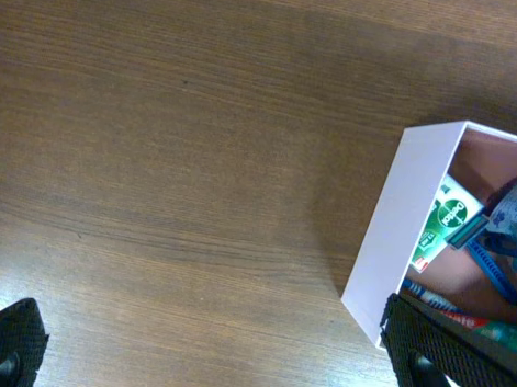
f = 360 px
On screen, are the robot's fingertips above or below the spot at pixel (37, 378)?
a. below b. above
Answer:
b
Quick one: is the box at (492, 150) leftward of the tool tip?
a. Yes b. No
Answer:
b
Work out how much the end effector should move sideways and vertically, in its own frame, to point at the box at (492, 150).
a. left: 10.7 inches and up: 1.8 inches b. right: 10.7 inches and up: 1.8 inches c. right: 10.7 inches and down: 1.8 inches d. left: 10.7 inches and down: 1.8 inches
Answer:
c
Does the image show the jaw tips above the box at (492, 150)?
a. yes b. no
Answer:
b
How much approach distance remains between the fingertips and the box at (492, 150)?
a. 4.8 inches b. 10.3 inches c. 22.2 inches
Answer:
b
